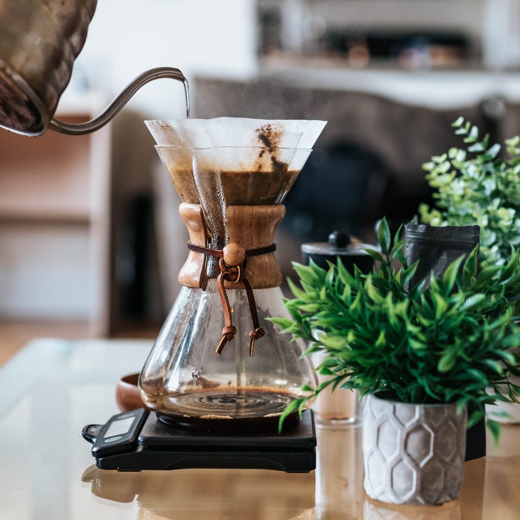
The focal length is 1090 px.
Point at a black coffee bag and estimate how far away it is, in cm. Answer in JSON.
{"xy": [436, 247], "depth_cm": 86.4}
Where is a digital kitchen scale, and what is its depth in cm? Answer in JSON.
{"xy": [198, 446], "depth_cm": 84.9}
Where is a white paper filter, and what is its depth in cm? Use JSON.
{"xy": [235, 131], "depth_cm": 84.9}
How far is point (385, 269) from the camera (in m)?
0.82
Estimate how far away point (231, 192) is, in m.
0.86
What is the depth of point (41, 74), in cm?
78.6
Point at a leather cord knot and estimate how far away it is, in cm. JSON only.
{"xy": [235, 279], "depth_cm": 86.2}
